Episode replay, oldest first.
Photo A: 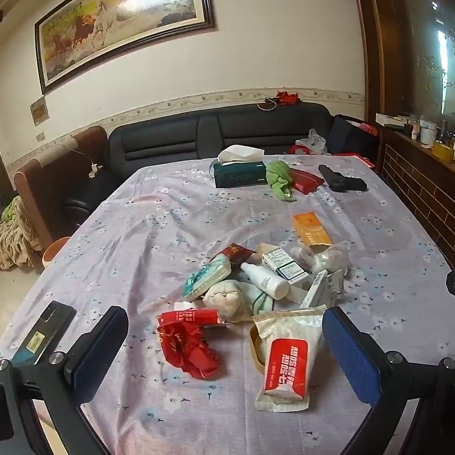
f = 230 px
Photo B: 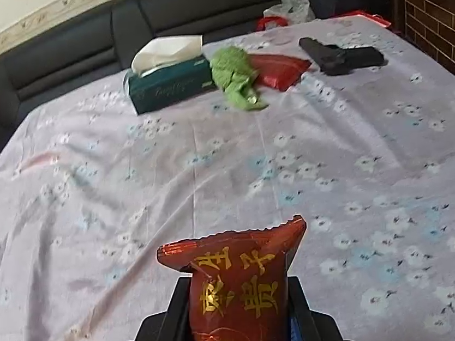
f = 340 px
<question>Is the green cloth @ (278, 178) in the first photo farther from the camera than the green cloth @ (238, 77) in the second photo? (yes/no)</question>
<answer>yes</answer>
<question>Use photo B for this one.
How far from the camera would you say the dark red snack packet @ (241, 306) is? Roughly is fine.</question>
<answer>89 mm</answer>
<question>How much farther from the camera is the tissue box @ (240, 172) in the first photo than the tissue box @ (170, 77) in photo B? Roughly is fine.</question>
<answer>85 mm</answer>
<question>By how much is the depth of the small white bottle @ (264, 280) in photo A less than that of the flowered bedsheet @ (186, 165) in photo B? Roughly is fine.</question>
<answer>104 mm</answer>
